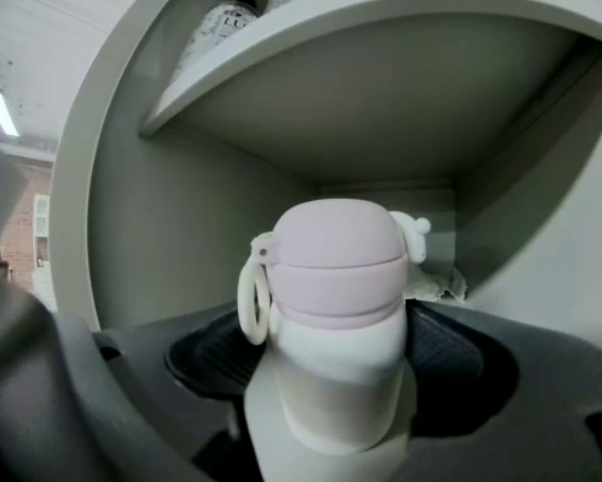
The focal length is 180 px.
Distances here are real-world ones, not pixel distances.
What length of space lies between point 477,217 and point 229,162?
12.51 inches

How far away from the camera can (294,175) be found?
0.293 m

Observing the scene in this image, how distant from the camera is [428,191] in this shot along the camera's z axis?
294 mm

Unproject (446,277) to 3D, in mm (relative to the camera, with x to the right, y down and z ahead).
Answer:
(262, 78, 277)

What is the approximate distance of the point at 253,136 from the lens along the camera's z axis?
0.152 m

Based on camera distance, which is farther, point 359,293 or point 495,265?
point 495,265

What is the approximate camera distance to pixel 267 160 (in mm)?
220

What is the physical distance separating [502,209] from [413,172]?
14.8 cm

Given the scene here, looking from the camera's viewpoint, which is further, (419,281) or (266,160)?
(419,281)

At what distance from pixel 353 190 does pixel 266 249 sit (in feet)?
1.087

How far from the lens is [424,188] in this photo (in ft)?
0.966

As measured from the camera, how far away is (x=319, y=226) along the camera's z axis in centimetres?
6.6

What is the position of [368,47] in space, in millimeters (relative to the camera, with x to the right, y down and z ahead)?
(25, -79, 47)

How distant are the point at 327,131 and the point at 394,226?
0.373 feet

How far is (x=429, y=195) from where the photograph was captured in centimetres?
29.3

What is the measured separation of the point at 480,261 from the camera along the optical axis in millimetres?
180

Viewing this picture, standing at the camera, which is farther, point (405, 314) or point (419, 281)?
point (419, 281)

